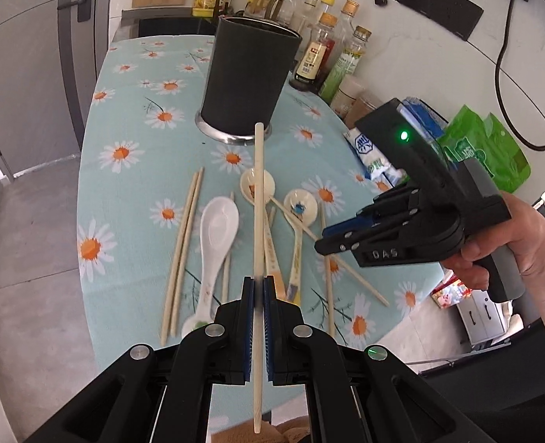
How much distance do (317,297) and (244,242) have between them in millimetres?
95

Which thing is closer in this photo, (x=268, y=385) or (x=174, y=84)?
(x=268, y=385)

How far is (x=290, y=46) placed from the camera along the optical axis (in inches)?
8.90

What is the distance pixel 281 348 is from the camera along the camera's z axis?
0.07 meters

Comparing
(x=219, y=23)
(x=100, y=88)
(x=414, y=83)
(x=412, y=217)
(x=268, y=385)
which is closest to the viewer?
(x=412, y=217)

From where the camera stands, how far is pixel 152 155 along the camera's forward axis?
10.56 inches

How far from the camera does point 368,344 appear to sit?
0.22 meters

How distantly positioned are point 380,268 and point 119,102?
472 mm

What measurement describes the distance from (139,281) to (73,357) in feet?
3.44

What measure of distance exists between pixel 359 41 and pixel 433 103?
195mm

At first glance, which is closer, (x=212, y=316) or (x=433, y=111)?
(x=212, y=316)

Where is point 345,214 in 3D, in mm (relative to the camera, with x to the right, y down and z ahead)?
(99, -9, 317)

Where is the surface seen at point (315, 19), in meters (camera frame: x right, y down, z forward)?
(0.117, -0.507, 0.442)

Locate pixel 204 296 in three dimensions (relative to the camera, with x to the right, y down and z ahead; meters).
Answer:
(-0.059, 0.065, 0.198)

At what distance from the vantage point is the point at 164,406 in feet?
0.14

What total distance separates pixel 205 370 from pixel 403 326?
1610mm

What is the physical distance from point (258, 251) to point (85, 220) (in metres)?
0.20

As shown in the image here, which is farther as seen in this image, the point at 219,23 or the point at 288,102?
the point at 288,102

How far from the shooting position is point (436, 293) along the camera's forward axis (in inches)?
56.65

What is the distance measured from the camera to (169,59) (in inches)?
17.14

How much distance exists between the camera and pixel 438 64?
29.0 cm

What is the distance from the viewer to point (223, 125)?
0.31m

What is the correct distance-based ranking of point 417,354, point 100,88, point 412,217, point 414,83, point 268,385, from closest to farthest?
1. point 412,217
2. point 268,385
3. point 100,88
4. point 414,83
5. point 417,354
